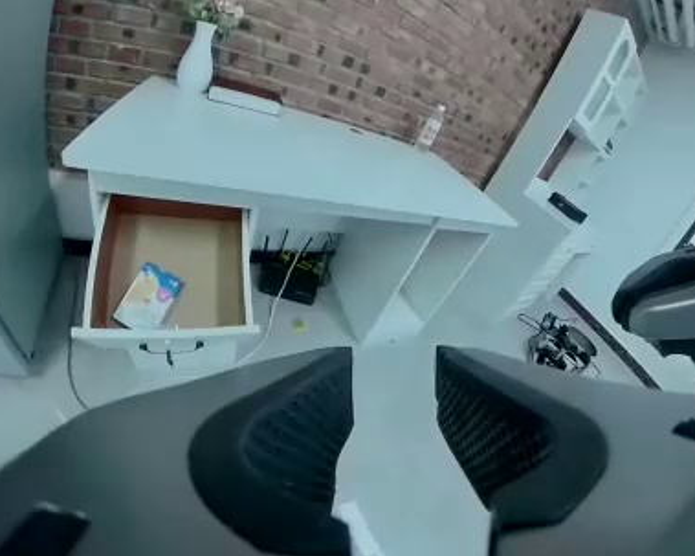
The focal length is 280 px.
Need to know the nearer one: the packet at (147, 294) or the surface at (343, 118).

packet at (147, 294)

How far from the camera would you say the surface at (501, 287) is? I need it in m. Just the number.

1.591

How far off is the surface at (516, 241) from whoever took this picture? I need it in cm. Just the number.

147.5

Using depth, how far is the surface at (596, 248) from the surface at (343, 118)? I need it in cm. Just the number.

249.2

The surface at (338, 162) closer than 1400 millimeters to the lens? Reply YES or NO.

YES

